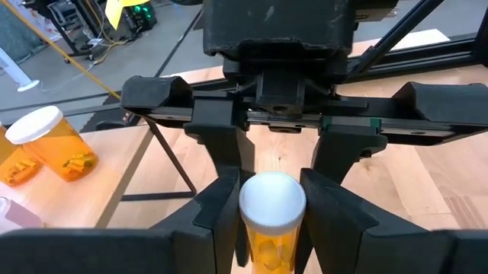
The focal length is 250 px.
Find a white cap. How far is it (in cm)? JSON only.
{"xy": [271, 195], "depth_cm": 9.5}
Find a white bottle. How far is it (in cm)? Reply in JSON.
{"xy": [17, 218], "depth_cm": 19.2}
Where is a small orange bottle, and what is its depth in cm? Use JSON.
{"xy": [41, 132], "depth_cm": 21.2}
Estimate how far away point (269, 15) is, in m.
0.085
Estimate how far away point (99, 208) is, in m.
0.214
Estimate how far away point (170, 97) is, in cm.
13.4
